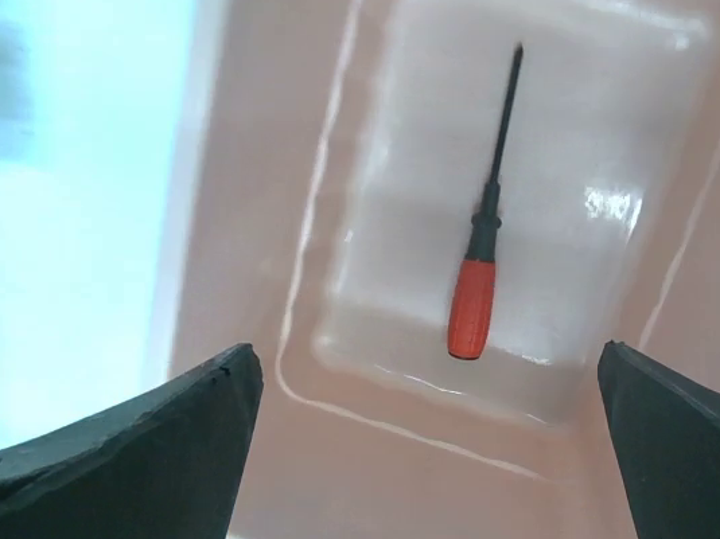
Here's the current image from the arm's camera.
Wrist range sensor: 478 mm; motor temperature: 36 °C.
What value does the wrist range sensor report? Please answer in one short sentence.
The wrist range sensor reports 478 mm.
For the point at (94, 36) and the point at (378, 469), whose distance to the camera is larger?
the point at (94, 36)
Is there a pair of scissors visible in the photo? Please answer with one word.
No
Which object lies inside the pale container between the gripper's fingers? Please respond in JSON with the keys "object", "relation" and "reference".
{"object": "screwdriver", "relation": "in", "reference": "pale container"}
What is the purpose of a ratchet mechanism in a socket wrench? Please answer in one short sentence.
It allows the wrench to turn a fastener in one direction while swinging back freely in the other.
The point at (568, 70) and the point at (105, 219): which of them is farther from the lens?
the point at (105, 219)
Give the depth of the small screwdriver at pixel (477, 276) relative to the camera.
approximately 31.2 centimeters
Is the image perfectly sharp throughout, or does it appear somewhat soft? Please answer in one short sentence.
The image appears somewhat soft, with blurred areas.
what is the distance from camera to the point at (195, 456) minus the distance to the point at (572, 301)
approximately -19.7 centimeters
